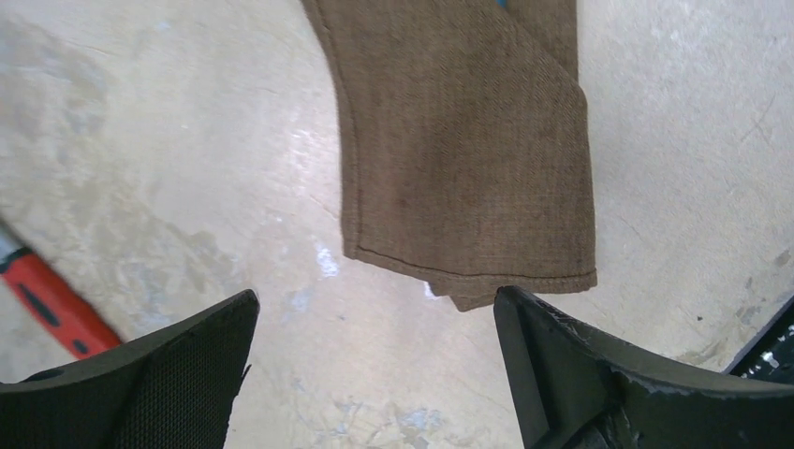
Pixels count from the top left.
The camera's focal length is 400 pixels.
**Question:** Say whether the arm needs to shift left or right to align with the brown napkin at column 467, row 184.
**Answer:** right

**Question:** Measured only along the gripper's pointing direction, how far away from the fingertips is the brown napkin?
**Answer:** 6.8 cm

